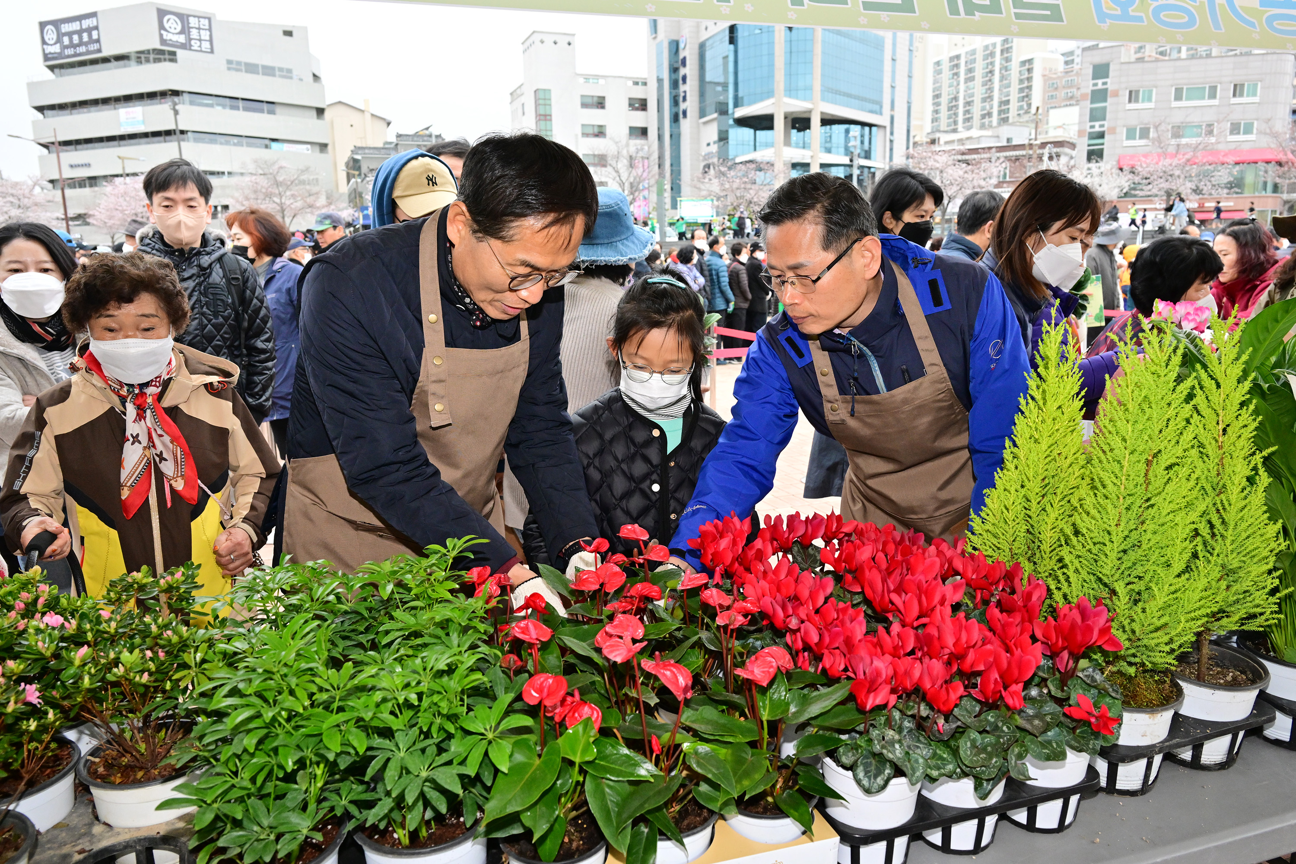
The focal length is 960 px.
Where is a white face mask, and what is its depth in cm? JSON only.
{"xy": [132, 358], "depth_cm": 182.0}
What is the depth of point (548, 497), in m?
1.691
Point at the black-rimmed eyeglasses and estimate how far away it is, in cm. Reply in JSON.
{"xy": [801, 280], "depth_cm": 160.0}
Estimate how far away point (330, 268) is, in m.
1.423
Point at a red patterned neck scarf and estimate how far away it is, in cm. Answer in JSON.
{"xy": [149, 440], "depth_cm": 186.1}
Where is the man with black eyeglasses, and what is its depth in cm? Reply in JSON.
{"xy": [443, 371], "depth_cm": 150.0}
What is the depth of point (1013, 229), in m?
2.284
